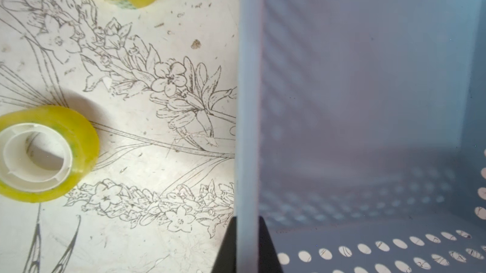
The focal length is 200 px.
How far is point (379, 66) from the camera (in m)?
0.15
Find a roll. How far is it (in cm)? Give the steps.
Pixel: (27, 181)
Edge pixels: (28, 109), (48, 200)
Span in the image = sqrt((48 - 28)^2 + (200 - 109)^2) = 93 px
Actual span: about 4.8 cm
Distance from the camera = focal length * actual span / span in the image = 200 * 4.8 / 93 = 10.3 cm
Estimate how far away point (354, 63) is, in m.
0.15
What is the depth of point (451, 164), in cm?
17.9
